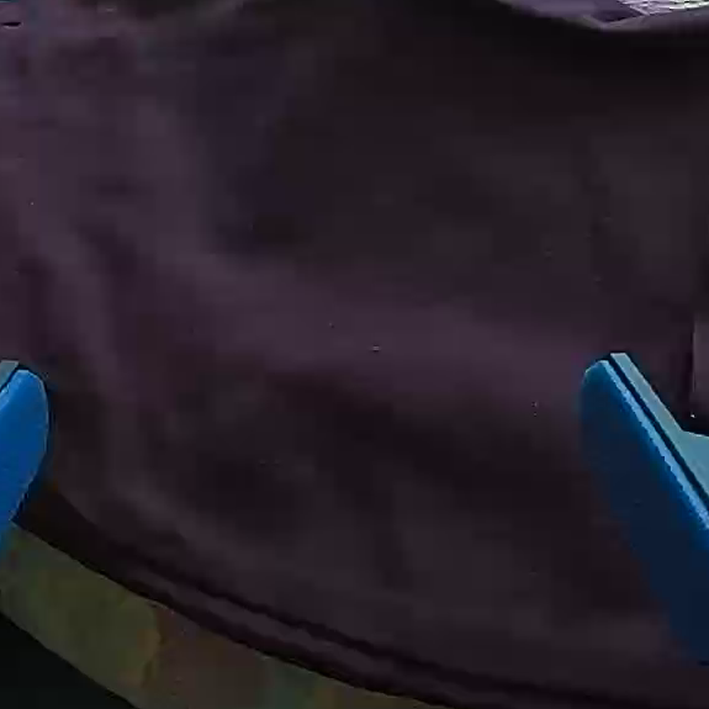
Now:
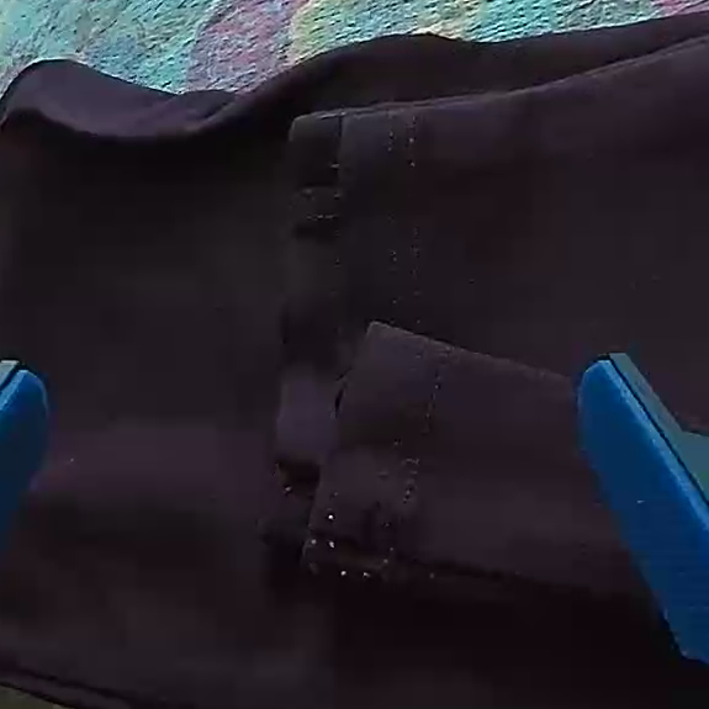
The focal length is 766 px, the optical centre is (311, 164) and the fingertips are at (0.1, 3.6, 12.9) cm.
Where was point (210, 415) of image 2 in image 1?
[572, 330]
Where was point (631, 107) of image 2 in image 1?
out of view
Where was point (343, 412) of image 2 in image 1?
out of view
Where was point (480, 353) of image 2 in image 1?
out of view
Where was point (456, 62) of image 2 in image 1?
out of view
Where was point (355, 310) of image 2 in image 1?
out of view
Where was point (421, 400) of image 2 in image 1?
out of view
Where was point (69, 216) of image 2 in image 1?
[404, 64]
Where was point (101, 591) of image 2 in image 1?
[383, 509]
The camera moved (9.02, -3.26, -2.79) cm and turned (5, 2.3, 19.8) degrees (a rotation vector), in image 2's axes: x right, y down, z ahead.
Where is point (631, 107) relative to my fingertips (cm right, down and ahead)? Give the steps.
In image 1: out of view, so can't triangulate
Depth by eye ≈ 15.9 cm
Right of the camera ≈ 7.1 cm
Down from the camera ≈ -1.3 cm
Offset = (right, down, depth) - fingertips = (7.1, -1.3, 15.9) - (0.1, 3.6, 12.9) = (7.0, -4.9, 3.0) cm
If I closed now, would that point be between the fingertips? no
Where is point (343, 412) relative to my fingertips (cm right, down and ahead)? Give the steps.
In image 1: out of view, so can't triangulate
Depth by eye ≈ 15.1 cm
Right of the camera ≈ 0.7 cm
Down from the camera ≈ 5.1 cm
Offset = (right, down, depth) - fingertips = (0.7, 5.1, 15.1) - (0.1, 3.6, 12.9) = (0.6, 1.5, 2.2) cm
If I closed now, would that point be between the fingertips? no
